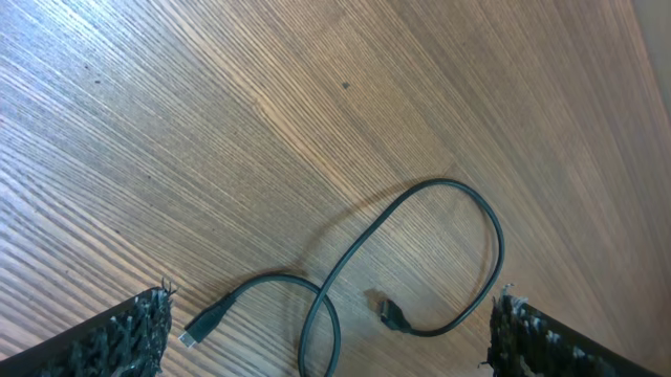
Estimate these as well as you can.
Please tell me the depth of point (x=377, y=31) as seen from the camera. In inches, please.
10.5 in
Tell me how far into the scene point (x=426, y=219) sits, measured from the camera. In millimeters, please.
322 mm
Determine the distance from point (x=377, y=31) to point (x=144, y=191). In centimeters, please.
20.8 cm
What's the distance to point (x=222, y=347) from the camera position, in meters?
0.267 m
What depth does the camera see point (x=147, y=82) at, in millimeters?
213 mm
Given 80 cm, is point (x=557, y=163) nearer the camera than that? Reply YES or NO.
YES
